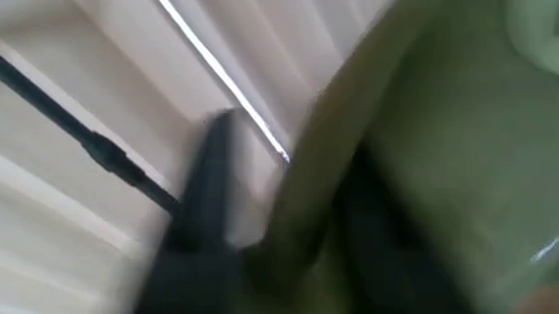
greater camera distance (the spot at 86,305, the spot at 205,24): The spot at 86,305
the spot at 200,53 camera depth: 71 cm
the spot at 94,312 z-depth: 115 cm
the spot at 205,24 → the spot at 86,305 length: 85 cm
